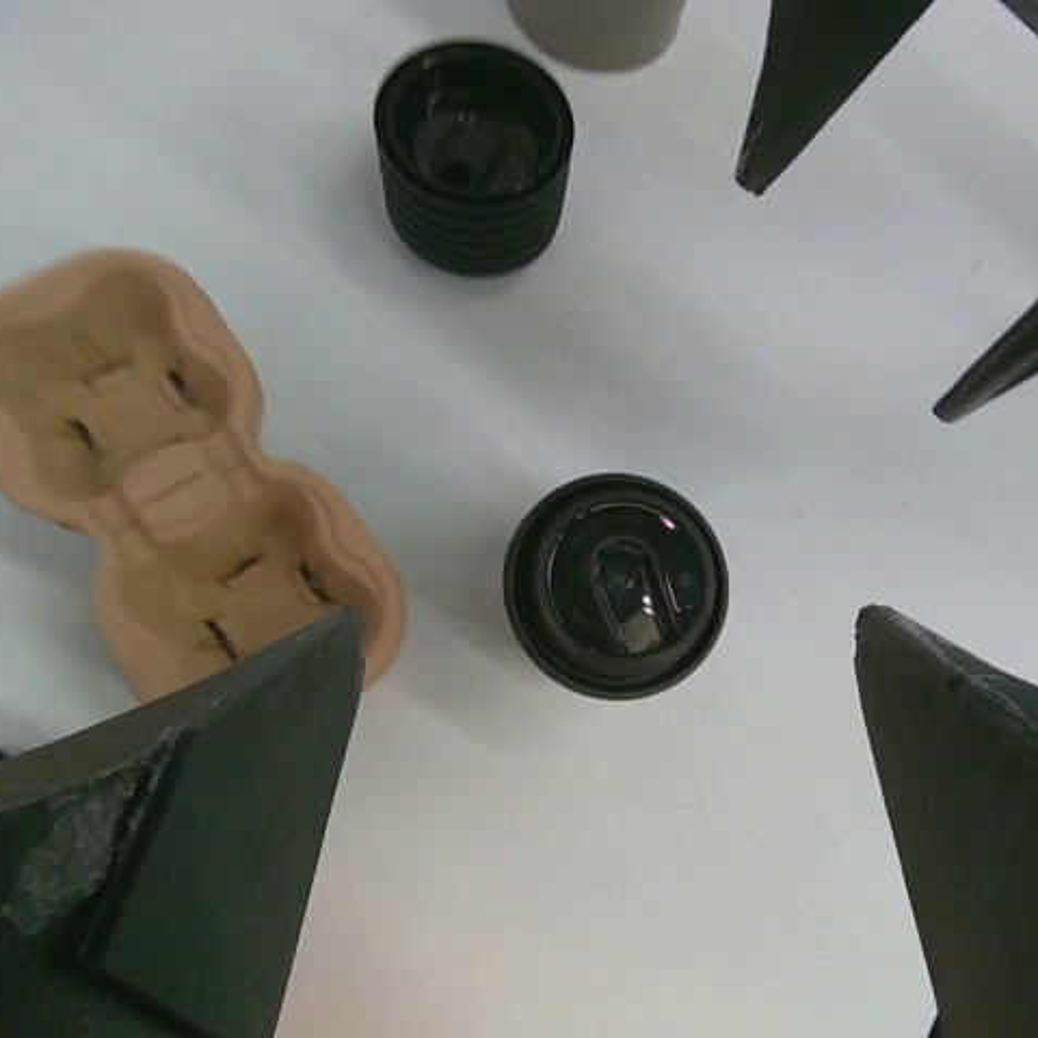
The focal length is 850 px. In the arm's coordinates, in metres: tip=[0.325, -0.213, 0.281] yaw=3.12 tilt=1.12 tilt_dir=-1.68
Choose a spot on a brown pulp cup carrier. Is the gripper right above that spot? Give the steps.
Brown pulp cup carrier: at (100, 390)
Where the gripper would land: (512, 691)
Gap right in the image ≈ -0.188 m
Gap up in the image ≈ 0.129 m
Image right, in the arm's axes = (cos(yaw), sin(yaw)) = (cos(3.12), sin(3.12)) = (-1.000, 0.022)
Image up, in the arm's axes = (-sin(yaw), cos(yaw)) = (-0.022, -1.000)
Move = gap right × image right + gap up × image up = -0.188 × (-1.000, 0.022) + 0.129 × (-0.022, -1.000) = (0.185, -0.133) m
Target = tip + move = (0.325, -0.213) + (0.185, -0.133) = (0.510, -0.346) m
Distance to move = √(0.185² + (-0.133)²) = 0.228 m
Lined up (within 0.02 m)? 0.228 ≥ 0.02, so no
